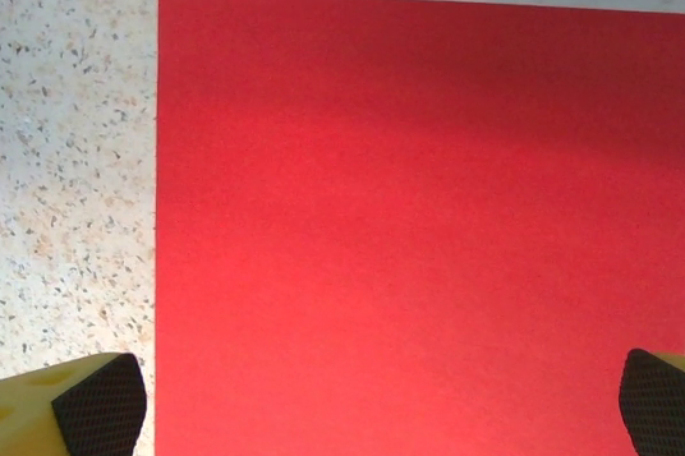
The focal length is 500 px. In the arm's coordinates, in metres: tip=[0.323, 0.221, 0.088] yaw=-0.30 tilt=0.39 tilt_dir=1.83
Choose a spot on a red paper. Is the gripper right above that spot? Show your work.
Red paper: pixel (433, 208)
Spot straight below the gripper: (431, 263)
Offset right in the image ~ 0.001 m
Offset up in the image ~ 0.019 m
Image right, in the arm's axes = (cos(yaw), sin(yaw)) = (cos(-0.30), sin(-0.30)) = (0.955, -0.296)
Image up, in the arm's axes = (-sin(yaw), cos(yaw)) = (0.296, 0.955)
Move = offset right * image right + offset up * image up = 0.001 * (0.955, -0.296) + 0.019 * (0.296, 0.955) = (0.007, 0.018) m
Target = tip + move = (0.323, 0.221) + (0.007, 0.018) = (0.330, 0.239) m
Distance to move = sqrt(0.007**2 + 0.018**2) = 0.019 m
Lined up (within 0.02 m)? 0.019 < 0.02, so yes
